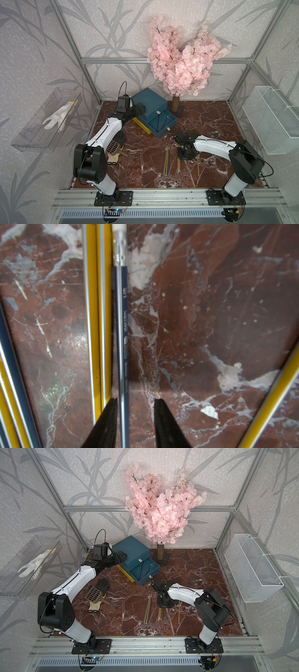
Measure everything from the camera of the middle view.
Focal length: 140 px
(1) To center the dark blue pencil located at (123,339) on the gripper's axis, what sideways and vertical motion is required, in millimeters? Count right and down as positive.
Solution: -8, -42
(2) In the direction the fingers point, how far is the dark blue pencil located at (123,339) ahead of the jaws, in millimeters?
Solution: 10
